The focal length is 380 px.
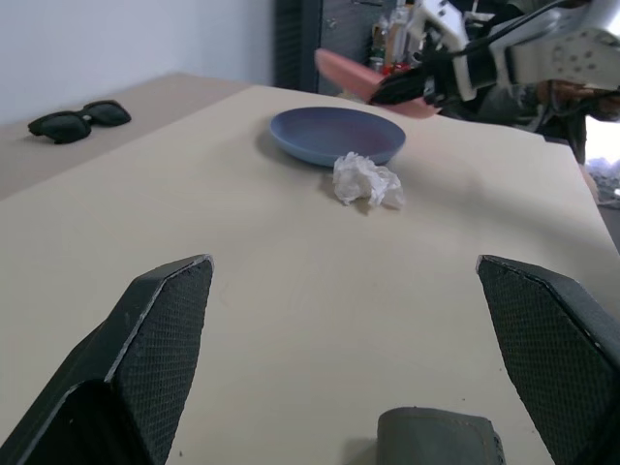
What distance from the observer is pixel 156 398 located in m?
0.07

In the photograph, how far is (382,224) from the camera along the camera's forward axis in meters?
0.38

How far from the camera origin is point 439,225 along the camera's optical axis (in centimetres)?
38.4

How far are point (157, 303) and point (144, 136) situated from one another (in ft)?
1.77

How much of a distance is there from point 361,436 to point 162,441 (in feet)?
0.52

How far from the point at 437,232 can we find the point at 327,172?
0.16m

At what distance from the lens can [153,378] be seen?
2.62 inches

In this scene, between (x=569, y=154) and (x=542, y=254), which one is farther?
(x=569, y=154)

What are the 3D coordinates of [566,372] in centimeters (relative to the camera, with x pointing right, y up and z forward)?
(4.5, -2.4, 6.7)

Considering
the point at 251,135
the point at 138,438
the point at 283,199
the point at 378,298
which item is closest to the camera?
the point at 138,438

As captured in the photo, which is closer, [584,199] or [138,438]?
[138,438]

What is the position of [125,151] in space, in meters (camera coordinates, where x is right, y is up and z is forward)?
(-0.243, 0.109, 0.497)

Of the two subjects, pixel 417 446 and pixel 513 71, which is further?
pixel 513 71

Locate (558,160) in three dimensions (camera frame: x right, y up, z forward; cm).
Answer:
(36.0, 10.8, 55.2)

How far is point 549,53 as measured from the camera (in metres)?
0.34

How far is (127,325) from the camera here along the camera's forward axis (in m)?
0.06

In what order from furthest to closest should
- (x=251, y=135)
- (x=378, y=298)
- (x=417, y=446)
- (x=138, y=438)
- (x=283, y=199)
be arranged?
1. (x=251, y=135)
2. (x=283, y=199)
3. (x=378, y=298)
4. (x=417, y=446)
5. (x=138, y=438)

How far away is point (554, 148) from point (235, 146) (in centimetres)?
49.0

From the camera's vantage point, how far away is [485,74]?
0.38m

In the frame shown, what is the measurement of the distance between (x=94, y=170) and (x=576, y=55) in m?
0.51

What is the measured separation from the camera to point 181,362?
0.260 feet

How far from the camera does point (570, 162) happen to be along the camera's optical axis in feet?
1.81
